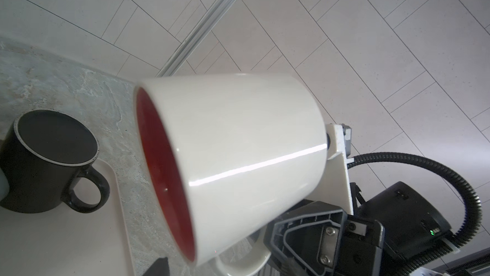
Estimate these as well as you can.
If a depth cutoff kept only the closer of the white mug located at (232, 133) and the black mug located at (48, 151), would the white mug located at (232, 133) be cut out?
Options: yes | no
no
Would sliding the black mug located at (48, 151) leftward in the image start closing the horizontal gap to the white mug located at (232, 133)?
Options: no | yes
no
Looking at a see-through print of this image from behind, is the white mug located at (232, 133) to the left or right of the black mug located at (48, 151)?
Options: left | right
left
